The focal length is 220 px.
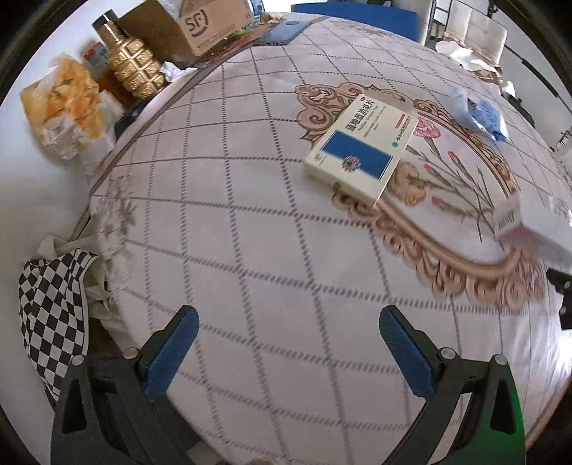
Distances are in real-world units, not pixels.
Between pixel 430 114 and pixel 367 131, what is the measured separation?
10.9 cm

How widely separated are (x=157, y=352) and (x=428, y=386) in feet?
0.325

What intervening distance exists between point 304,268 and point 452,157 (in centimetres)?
19.8

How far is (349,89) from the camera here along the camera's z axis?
218 millimetres

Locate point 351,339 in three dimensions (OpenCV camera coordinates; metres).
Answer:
(0.049, 0.073, 0.153)

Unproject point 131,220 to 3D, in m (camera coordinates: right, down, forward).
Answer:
(-0.196, -0.030, 0.223)

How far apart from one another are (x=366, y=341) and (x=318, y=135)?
19.5 centimetres

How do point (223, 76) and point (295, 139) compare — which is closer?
point (295, 139)

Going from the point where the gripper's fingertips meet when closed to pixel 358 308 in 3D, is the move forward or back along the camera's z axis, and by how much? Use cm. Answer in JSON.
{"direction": "forward", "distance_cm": 2.8}

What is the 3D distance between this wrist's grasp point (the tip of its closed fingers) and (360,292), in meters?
0.064

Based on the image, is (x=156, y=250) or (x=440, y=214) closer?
(x=440, y=214)

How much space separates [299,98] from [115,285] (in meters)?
0.320

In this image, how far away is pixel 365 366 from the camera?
5.73 inches

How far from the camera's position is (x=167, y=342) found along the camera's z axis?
0.072m

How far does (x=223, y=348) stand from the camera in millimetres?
167

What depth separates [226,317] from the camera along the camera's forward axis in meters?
0.174

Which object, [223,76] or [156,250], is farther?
[223,76]

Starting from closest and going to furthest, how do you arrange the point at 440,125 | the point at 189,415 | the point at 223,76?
the point at 189,415
the point at 440,125
the point at 223,76

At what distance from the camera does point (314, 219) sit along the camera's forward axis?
18.2cm

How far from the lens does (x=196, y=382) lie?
16.2cm

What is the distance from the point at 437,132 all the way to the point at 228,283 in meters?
0.274

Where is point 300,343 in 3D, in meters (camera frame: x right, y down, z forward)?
(0.010, 0.077, 0.159)

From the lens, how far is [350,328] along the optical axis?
0.156 metres

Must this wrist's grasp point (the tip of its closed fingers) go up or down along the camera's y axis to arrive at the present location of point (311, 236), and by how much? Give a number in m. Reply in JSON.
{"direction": "up", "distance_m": 0.040}

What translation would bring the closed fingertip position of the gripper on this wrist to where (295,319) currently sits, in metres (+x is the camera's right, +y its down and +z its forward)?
(0.006, 0.024, 0.034)

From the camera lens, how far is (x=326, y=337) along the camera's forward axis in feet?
0.515

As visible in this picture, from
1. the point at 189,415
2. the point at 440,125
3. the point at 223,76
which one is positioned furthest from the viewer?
the point at 223,76
